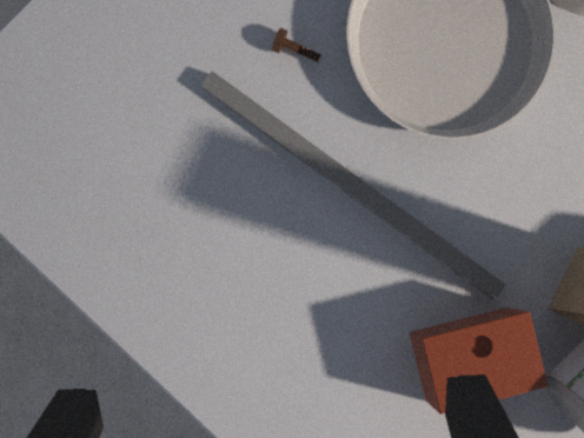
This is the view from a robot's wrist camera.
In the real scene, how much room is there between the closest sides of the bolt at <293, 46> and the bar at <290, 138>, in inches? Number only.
1.2

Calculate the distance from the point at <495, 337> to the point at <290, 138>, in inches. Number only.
6.5

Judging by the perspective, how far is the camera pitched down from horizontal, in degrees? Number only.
86

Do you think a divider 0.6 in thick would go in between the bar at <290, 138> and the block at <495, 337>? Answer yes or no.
No.

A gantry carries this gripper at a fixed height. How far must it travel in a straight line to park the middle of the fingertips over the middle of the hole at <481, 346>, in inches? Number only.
4.5

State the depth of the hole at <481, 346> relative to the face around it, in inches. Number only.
0.2

